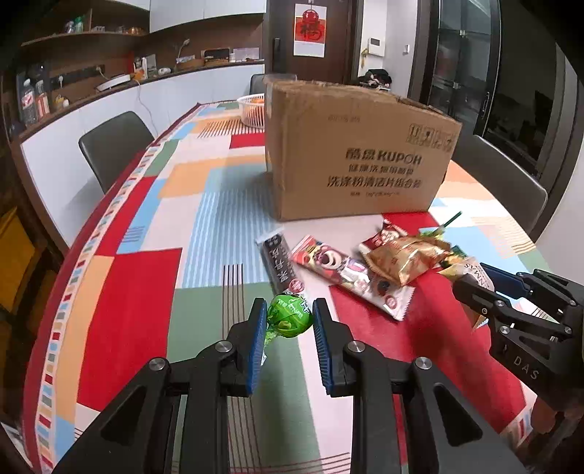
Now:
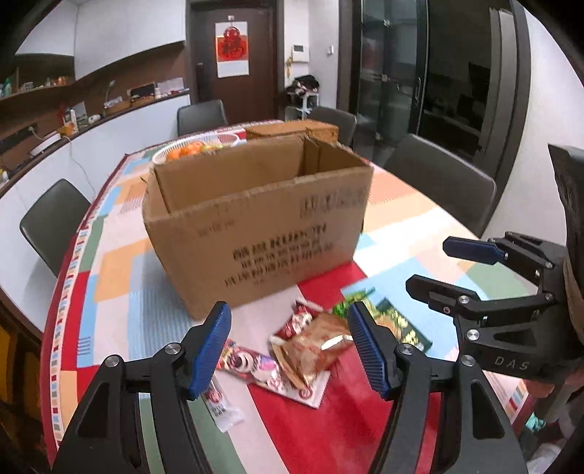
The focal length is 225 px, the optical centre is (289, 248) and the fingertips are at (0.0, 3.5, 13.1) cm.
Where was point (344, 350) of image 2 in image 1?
[433, 262]
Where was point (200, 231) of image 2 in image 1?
[330, 116]
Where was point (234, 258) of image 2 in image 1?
[346, 157]
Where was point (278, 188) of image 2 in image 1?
[397, 105]
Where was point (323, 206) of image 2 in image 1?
[423, 139]
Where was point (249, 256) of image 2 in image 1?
[358, 160]
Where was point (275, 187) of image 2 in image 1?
[394, 103]
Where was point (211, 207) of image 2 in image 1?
[347, 97]
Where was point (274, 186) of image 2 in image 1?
[395, 104]
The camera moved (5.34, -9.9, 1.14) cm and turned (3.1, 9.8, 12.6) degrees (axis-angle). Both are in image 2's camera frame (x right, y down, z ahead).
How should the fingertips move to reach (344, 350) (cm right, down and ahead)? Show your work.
In image 1: (433, 262)
Lens distortion: too large to triangulate
Depth ~ 19.7 cm
Right of the camera ~ 5.3 cm
Down from the camera ~ 9.9 cm
From the fingertips = (right, down, depth) - fingertips = (5.3, 9.9, 19.7) - (0.0, 3.5, 13.1) = (5.3, 6.4, 6.6) cm
Would closing now pinch that exact spot? no
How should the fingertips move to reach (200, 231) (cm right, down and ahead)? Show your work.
In image 1: (330, 116)
Lens distortion: too large to triangulate
Depth ~ 17.3 cm
Right of the camera ~ -7.3 cm
Down from the camera ~ -1.4 cm
From the fingertips = (right, down, depth) - fingertips = (-7.3, -1.4, 17.3) - (0.0, 3.5, 13.1) = (-7.3, -4.9, 4.2) cm
Would closing now pinch that exact spot? no
